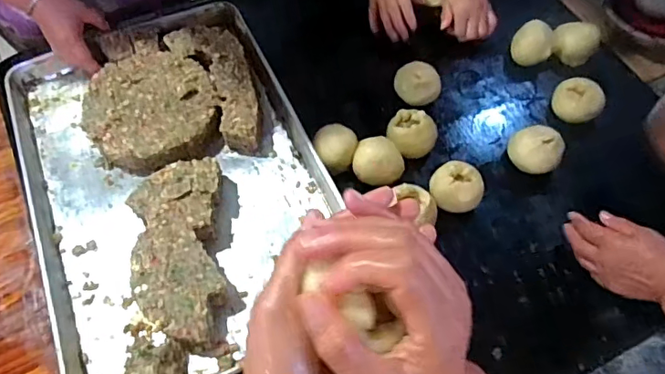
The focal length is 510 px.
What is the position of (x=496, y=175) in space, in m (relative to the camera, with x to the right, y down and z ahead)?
(0.258, -0.020, 0.819)

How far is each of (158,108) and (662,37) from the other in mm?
854

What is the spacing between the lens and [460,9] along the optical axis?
2.873 ft

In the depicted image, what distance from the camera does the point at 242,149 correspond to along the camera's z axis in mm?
796

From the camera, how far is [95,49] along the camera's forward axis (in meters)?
0.868

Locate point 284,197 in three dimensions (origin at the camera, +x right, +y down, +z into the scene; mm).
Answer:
(-74, 15, 774)

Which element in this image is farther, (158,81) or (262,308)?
(158,81)

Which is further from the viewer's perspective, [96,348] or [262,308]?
[96,348]

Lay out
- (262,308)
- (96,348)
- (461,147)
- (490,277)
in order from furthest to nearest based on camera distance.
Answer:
(461,147)
(490,277)
(96,348)
(262,308)

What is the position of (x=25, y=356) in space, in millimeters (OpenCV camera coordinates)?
(-380, 208, 629)

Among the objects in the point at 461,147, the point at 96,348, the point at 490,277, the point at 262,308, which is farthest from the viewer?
the point at 461,147

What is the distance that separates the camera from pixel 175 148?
752 mm

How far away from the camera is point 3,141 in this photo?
0.770 m

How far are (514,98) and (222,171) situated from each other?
0.504 meters

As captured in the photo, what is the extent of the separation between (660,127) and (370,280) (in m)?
0.628

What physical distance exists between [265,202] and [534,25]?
0.552 m

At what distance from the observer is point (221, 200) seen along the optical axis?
0.765 meters

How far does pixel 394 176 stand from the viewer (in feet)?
2.510

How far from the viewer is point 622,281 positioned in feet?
2.166

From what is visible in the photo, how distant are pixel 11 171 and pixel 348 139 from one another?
506mm

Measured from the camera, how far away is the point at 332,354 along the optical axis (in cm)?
26.2

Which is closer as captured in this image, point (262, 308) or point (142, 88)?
point (262, 308)

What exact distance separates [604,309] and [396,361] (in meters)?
0.571
